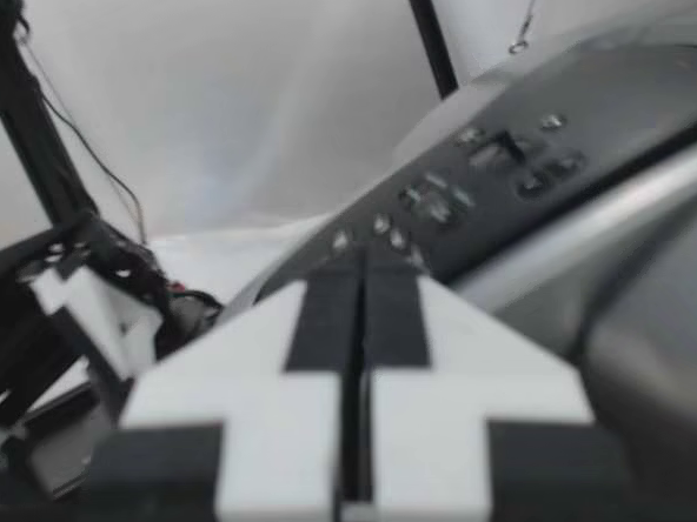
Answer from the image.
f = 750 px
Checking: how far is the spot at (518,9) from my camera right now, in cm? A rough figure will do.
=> 63 cm
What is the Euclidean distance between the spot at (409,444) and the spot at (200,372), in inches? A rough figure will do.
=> 1 in
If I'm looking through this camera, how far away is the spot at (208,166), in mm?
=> 954 mm
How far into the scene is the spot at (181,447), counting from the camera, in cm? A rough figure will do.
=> 6 cm
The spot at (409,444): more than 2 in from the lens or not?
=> yes
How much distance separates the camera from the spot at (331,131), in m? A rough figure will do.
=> 0.89 m
